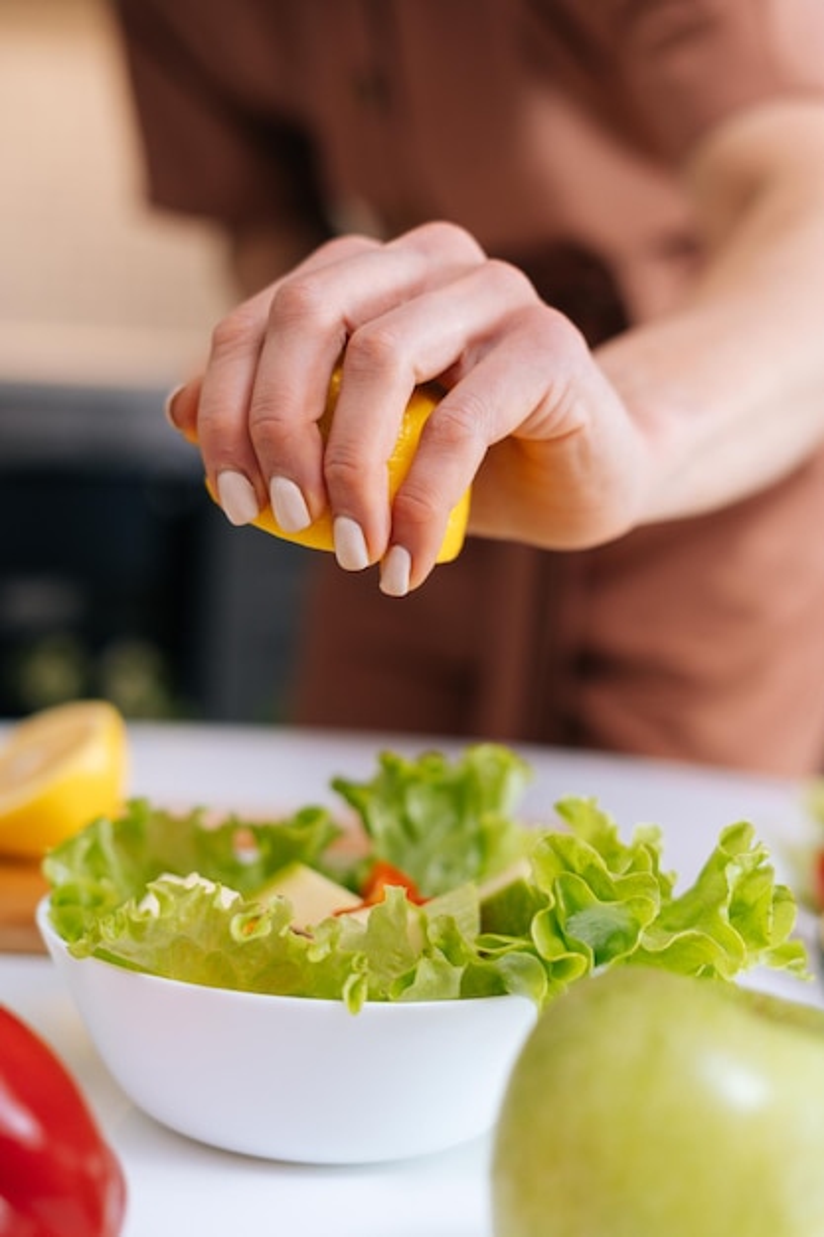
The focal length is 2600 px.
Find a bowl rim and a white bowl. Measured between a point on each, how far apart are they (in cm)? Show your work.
Bowl rim: at (271, 996), depth ~ 76.2 cm
White bowl: at (299, 1062), depth ~ 76.8 cm
Difference in the image plane ~ 2.2 cm
Depth difference = 76.8 - 76.2 = 0.6 cm
Straight-line distance = sqrt(difference in the image plane**2 + depth difference**2) = sqrt(2.2**2 + 0.6**2) = 2.3 cm
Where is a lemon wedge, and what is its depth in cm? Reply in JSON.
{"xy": [394, 477], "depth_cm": 83.9}
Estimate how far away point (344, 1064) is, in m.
0.769
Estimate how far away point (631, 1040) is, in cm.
65.9
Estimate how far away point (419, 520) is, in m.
0.819
